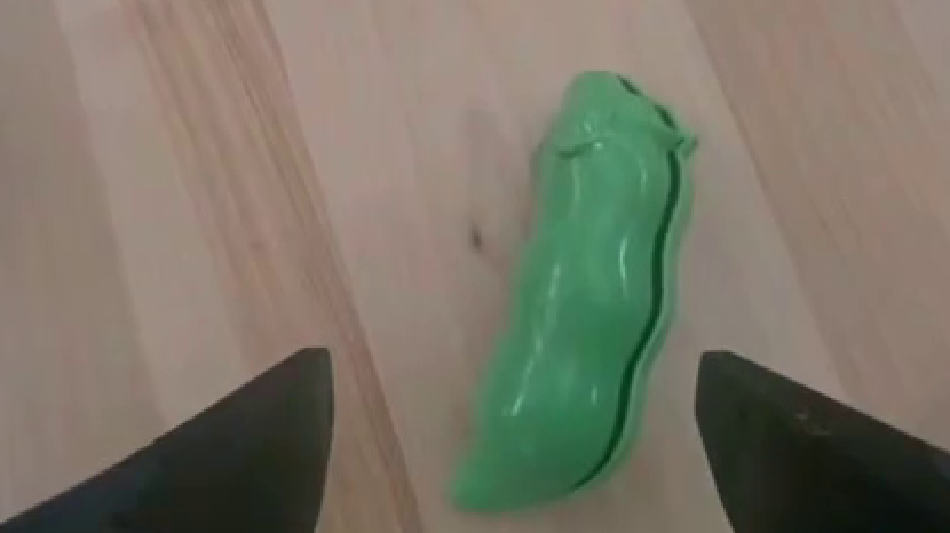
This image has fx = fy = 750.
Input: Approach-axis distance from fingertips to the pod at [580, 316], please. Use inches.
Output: The pod at [580, 316] is 1.0 in ahead.
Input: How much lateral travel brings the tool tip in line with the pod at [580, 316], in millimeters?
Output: Just about 10 mm right.
